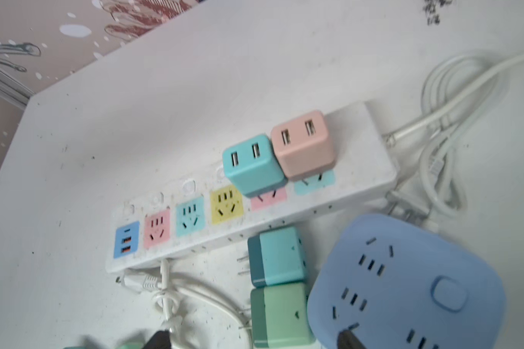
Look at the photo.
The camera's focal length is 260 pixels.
To grab the pink adapter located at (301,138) from the side while staying clear of the power strip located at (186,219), approach from its right or left side, camera's view?
right
A caption banner slides in from one edge of the photo. From which edge, top or bottom, must it come to cover the pink adapter before the power strip?
top
If this photo were flipped left to right, would the power strip appear to the right or left of the pink adapter?
right
With pixel rows counted downward from the top edge, which has the smaller row number, the pink adapter or the power strip?
the pink adapter
